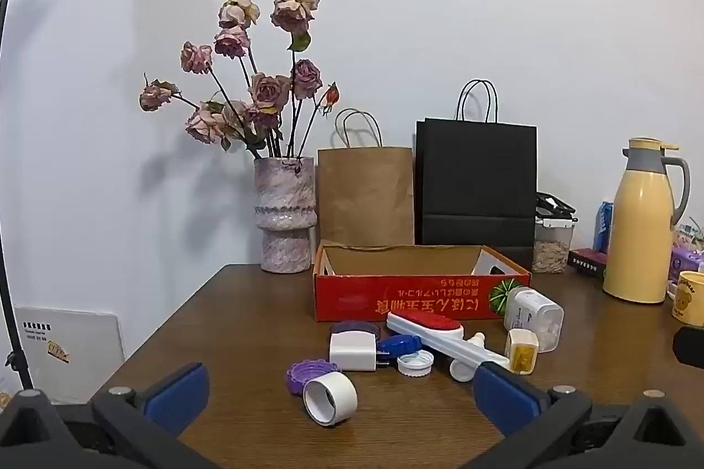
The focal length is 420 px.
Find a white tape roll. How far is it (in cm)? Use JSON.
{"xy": [331, 395], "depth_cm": 33.1}
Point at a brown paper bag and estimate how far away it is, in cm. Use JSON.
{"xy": [365, 186], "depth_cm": 86.1}
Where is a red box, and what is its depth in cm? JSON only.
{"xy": [457, 282], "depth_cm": 57.7}
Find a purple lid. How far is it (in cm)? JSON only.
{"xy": [303, 367], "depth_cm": 41.6}
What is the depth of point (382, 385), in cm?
41.9
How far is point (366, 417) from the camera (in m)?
0.36
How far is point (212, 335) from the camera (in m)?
0.54
